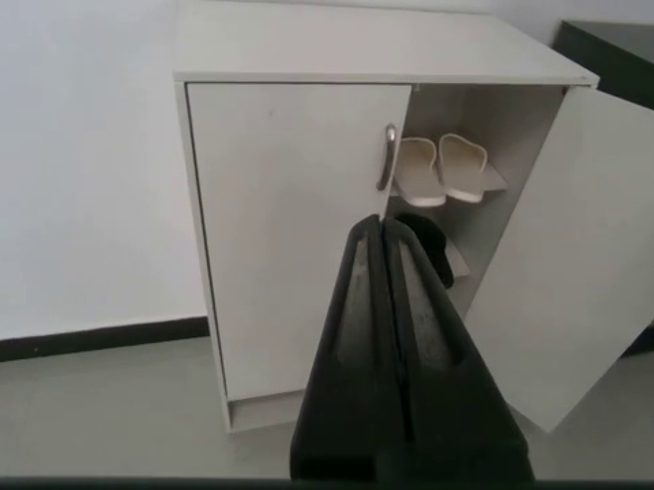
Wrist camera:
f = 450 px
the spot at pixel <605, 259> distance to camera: 608 mm
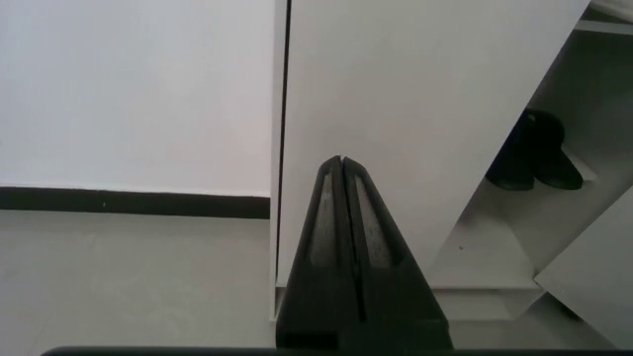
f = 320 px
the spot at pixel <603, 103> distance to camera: 478 mm
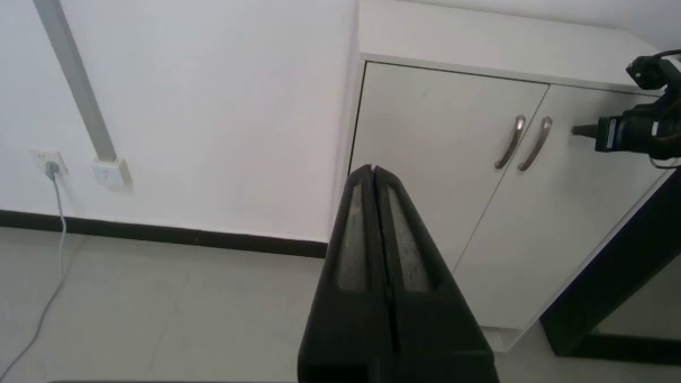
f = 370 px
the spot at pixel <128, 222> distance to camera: 1072 mm
